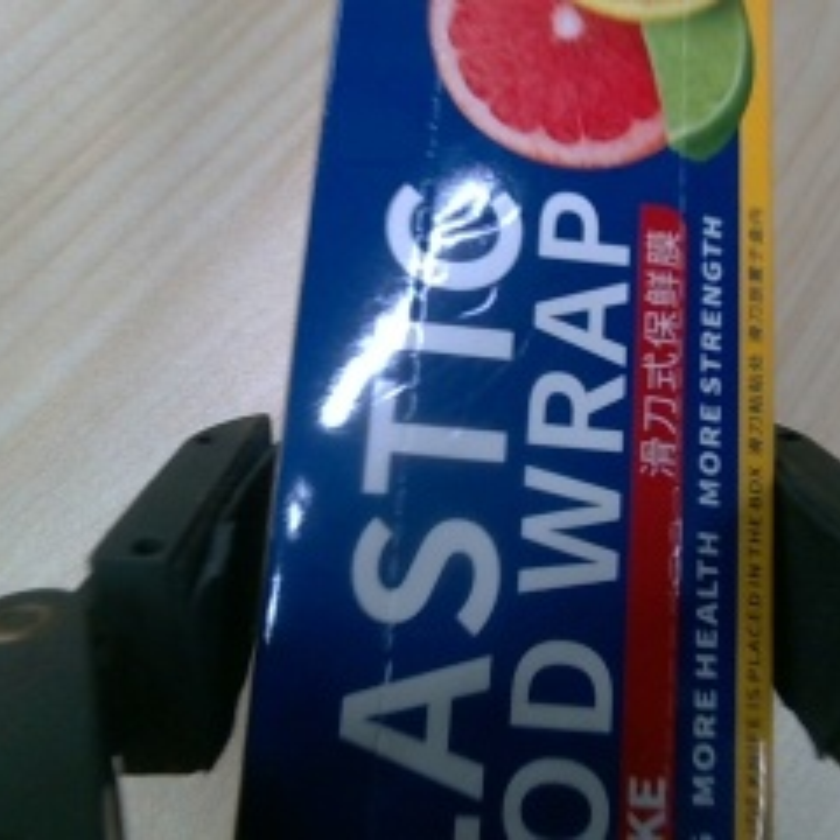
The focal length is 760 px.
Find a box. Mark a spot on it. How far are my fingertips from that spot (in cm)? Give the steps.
Where the fingertips would meet: at (485, 463), depth: about 11.2 cm
Box: at (512, 677), depth: about 6.5 cm
Ahead = object depth - fingertip depth = 6.5 - 11.2 = -4.7 cm
Right of the fingertips: about -0.2 cm
Down from the fingertips: about 1.6 cm
Distance = sqrt(ahead^2 + right^2 + down^2) = sqrt((-4.7)^2 + (-0.2)^2 + 1.6^2) = 5.0 cm
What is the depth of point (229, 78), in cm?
13.3
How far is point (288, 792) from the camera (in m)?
0.063
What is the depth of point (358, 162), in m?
0.074
